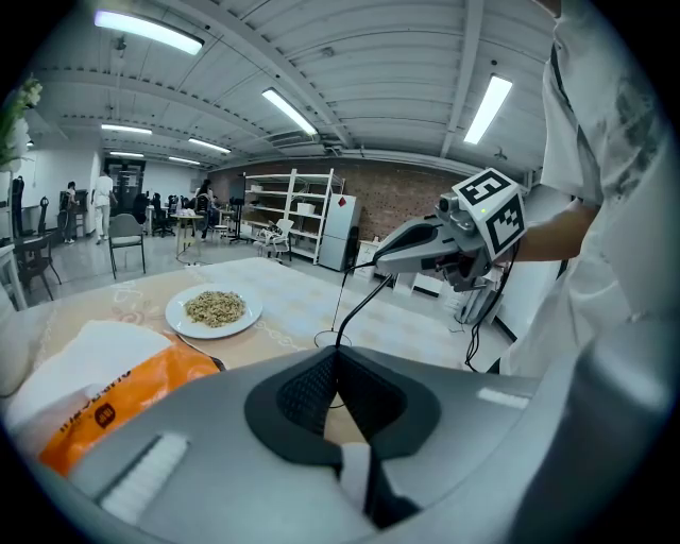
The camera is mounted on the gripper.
Seen from the camera, the plate @ (216, 308) lies at a depth of 0.2m.
The estimated depth of point (215, 234) from the camera is 3.8m.
The scene depth at point (308, 186) is 3.6m.
Of point (277, 342) and point (324, 283), the camera is farther from point (324, 283).
